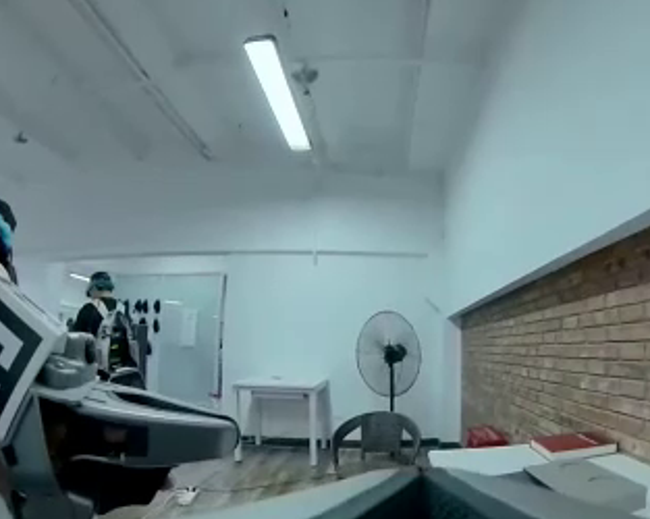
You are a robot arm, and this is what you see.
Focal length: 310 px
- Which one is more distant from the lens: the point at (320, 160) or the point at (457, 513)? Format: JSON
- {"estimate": "point at (320, 160)"}
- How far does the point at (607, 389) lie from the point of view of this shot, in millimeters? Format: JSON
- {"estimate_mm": 666}
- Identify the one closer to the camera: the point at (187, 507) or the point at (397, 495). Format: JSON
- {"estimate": "point at (397, 495)"}
